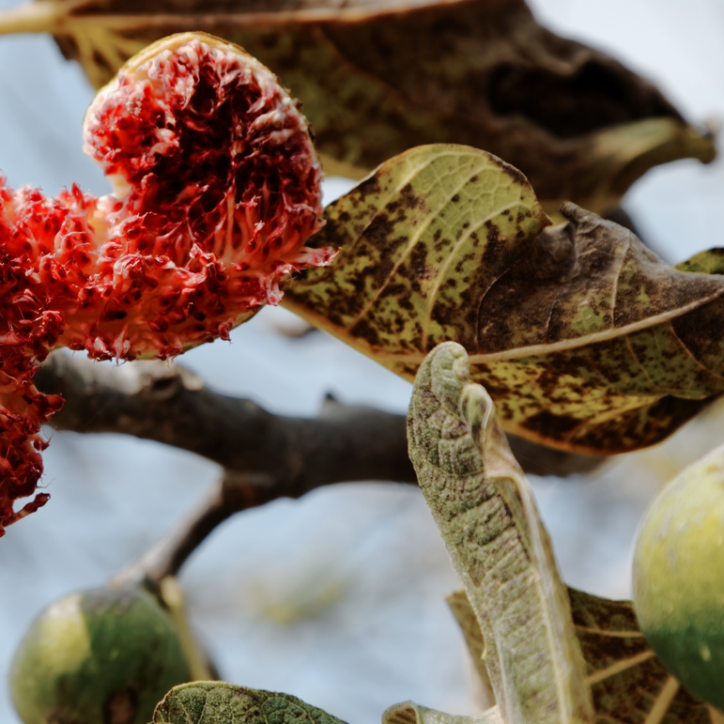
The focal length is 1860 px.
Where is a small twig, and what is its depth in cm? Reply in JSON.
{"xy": [245, 441], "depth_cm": 28.5}
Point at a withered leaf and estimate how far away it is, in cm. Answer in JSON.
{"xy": [343, 29], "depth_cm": 29.0}
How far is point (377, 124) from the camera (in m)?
0.295
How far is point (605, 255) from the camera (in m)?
0.228
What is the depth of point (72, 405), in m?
0.263
